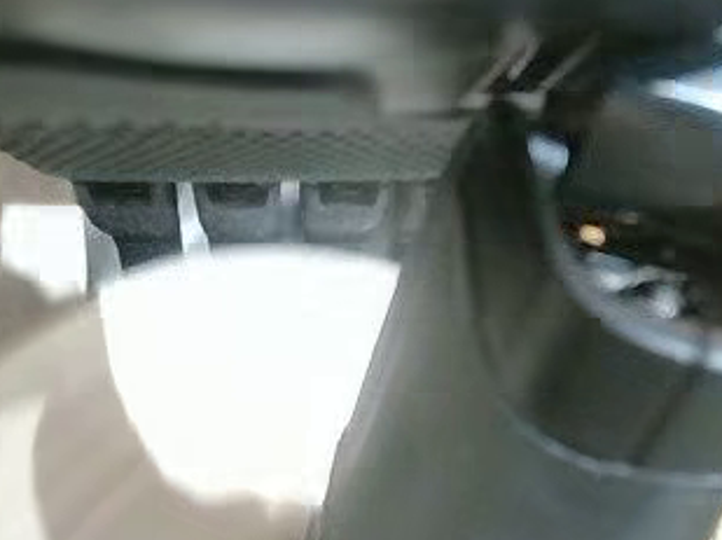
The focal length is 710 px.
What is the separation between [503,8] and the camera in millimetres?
51

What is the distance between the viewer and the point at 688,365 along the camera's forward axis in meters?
0.047

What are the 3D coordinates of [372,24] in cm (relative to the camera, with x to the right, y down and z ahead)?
(0.1, -1.6, 5.2)

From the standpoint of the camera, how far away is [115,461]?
118 mm

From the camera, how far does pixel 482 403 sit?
5.6cm

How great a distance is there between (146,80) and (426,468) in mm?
40

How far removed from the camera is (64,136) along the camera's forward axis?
0.226 ft

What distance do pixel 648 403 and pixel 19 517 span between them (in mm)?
100

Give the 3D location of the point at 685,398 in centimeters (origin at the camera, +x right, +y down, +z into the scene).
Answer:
(2.2, 0.9, 4.9)

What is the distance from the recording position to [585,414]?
52 millimetres

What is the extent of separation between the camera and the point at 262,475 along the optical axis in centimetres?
12.8

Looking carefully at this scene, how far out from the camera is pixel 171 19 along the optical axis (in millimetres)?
51

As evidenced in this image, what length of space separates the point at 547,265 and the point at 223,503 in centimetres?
9.3

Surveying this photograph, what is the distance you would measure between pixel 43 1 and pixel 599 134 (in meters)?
0.039

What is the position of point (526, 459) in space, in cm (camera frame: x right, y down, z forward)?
(1.3, 1.5, 5.5)

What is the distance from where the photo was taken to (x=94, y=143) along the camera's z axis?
2.80 inches
